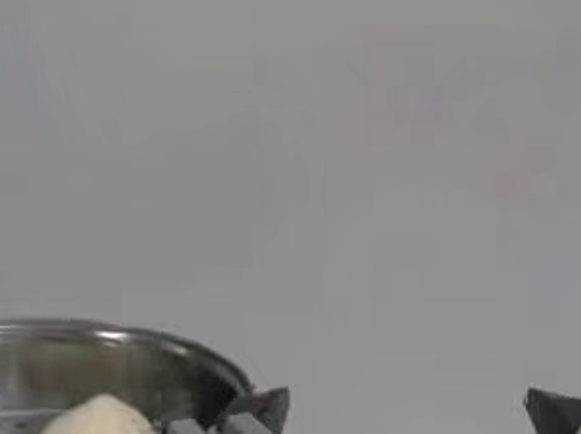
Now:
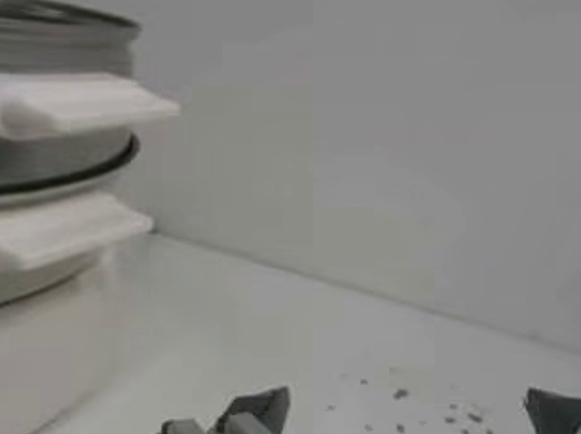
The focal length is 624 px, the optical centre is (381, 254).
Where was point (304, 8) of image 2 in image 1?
[418, 303]
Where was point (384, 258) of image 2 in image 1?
out of view
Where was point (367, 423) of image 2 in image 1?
out of view
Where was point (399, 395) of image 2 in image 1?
out of view
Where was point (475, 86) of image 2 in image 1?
out of view
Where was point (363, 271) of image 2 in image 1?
out of view
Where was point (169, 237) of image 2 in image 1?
out of view
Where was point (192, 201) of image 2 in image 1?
out of view
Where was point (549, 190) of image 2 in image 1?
out of view
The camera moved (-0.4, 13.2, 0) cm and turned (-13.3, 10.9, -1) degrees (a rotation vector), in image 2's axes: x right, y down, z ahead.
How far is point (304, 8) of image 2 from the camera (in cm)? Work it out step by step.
In image 1: (418, 303)
Lens distortion: small
With the camera's turn undone = (418, 303) rotated by (13.3, -10.9, 1) degrees = (298, 156)
Shift in y = 156 - 8 = 148 px
Pixels from centre = 156 - 254 = -98 px
Depth = (focal length * move down - pixels from centre * move ahead) / shift = (624 * 13.2 - (-98) * 0) / 148 = (8236.8 - 0) / 148 = 8236.8 / 148 = 55.7 cm
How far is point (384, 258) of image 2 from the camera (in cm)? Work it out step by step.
In image 1: out of view, so can't triangulate
Depth by eye: about 59.3 cm
